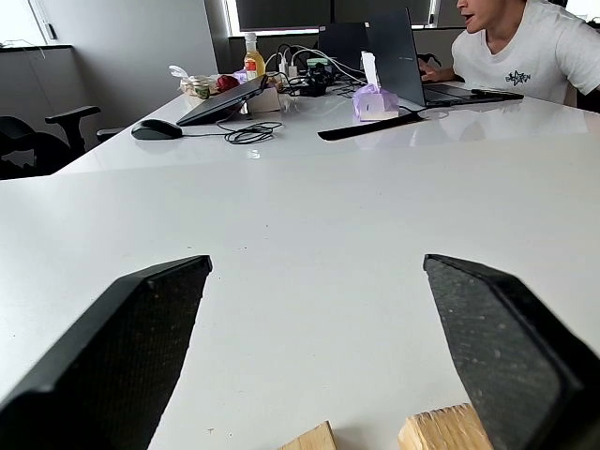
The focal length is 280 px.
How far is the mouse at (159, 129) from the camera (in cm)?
59.4
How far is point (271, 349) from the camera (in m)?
0.192
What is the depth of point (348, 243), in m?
0.289
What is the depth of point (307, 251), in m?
0.279
